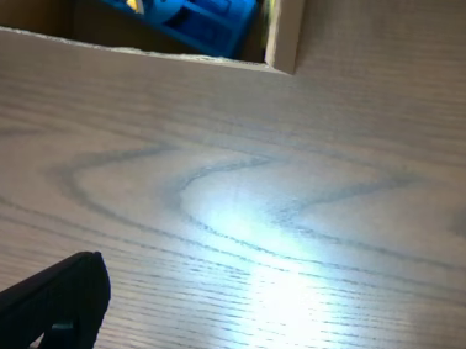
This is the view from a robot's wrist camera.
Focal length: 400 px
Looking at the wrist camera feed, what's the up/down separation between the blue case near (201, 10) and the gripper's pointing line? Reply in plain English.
The blue case is 3.3 cm up.
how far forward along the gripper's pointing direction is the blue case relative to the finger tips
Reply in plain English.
Roughly 22.7 cm.
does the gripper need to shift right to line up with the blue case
no
